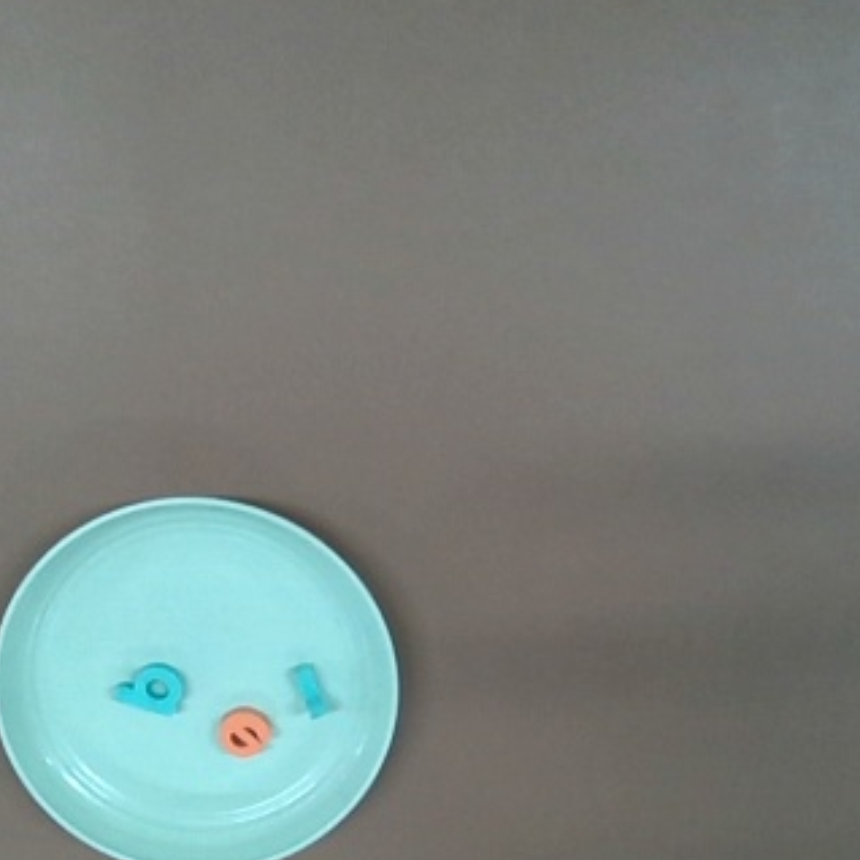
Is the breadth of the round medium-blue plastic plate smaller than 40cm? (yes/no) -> yes
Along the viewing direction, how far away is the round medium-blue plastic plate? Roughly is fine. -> 52cm.
